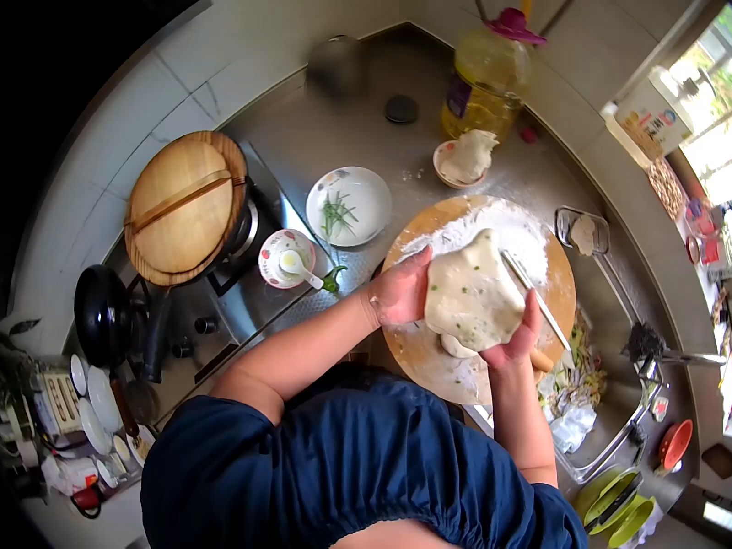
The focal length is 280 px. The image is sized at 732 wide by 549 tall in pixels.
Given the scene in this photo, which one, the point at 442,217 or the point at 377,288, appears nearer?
the point at 377,288

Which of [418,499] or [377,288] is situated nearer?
[418,499]

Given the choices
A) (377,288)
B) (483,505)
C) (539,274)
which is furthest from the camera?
(539,274)

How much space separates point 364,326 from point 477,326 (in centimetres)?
14.9

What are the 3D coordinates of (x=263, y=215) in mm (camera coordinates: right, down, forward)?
(-235, -135, 606)

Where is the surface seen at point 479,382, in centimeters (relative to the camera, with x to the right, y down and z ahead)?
(20.0, 19.6, 45.3)

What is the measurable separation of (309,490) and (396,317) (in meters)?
0.25

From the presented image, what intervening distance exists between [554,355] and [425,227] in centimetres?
36.1

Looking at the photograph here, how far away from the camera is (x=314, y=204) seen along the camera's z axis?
1.862 feet

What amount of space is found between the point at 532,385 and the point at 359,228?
42.6cm

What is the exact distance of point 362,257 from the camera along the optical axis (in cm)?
59.0

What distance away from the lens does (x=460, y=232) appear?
0.50 m

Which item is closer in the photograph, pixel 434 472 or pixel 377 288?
pixel 434 472

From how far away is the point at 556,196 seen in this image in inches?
21.35

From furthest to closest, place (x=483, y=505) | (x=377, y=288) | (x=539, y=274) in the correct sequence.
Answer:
(x=539, y=274) > (x=377, y=288) > (x=483, y=505)

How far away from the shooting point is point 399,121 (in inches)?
24.19

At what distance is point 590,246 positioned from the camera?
505 mm

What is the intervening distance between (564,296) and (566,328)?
66 millimetres

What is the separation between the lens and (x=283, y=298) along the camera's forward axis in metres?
0.58

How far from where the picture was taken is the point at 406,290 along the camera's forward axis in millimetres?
363

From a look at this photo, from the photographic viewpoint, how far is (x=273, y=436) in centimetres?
19.4

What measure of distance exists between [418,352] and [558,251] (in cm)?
34.8

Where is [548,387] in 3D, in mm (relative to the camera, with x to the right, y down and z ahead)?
(528, 337, 653)
